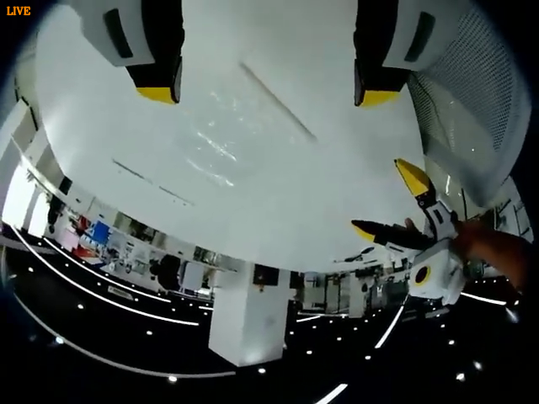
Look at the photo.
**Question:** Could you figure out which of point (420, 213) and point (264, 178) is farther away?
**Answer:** point (420, 213)

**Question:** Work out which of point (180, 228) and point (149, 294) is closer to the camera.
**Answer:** point (180, 228)

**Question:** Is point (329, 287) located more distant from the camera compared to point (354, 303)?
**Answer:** yes

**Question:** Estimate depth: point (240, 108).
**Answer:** 0.229 m

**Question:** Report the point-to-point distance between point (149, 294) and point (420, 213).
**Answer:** 6.773 m

